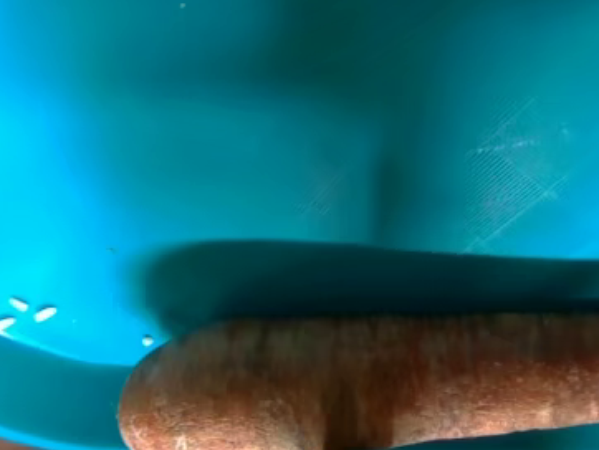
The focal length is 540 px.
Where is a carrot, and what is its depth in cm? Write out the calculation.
Location: (492, 379)
Opposite edges: (493, 313), (509, 432)
Span in pixels = √((509 - 493)² + (432 - 313)²) = 120 px
Real span ≈ 2.0 cm
Distance = focal length · real span / span in pixels = 540 · 2.0 / 120 = 9.0 cm
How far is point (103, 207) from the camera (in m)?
0.09
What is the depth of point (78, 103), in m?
0.08
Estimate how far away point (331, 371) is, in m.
0.09
